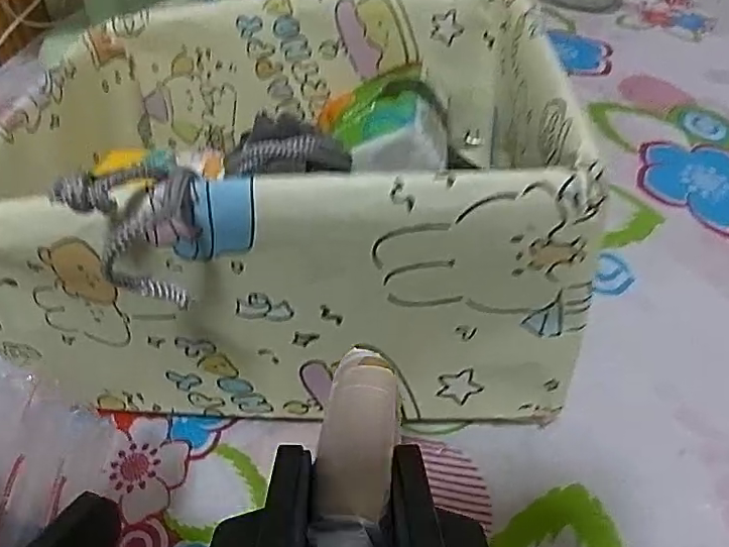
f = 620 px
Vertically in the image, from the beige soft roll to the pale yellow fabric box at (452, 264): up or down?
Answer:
up
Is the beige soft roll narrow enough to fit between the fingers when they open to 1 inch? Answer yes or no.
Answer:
yes
